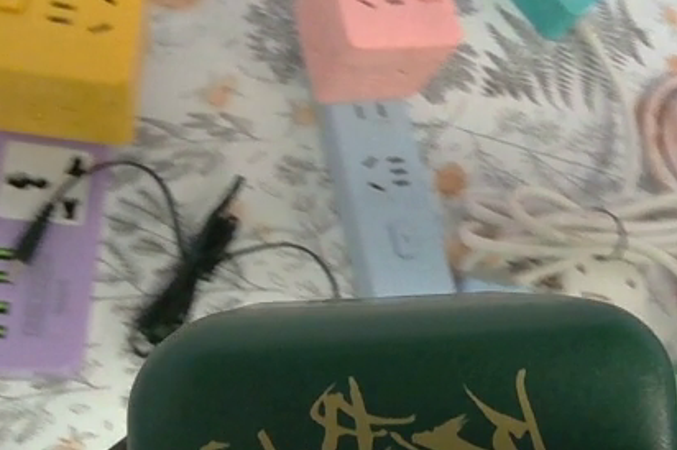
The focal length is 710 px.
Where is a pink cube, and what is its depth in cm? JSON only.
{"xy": [373, 12], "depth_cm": 32.3}
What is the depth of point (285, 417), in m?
0.068
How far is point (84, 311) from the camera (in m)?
0.291
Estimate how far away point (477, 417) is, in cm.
7.0
